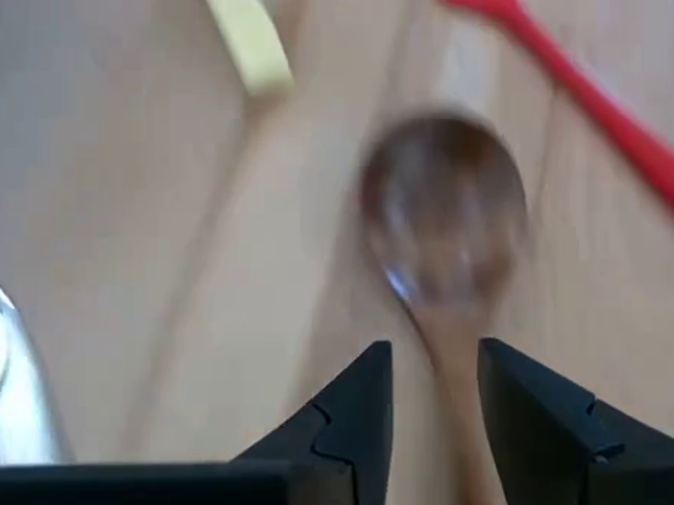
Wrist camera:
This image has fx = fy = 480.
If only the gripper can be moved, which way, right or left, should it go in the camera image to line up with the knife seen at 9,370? left
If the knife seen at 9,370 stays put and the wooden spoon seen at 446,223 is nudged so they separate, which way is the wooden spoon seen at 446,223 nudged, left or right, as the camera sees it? right
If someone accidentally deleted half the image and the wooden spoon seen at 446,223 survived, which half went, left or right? left
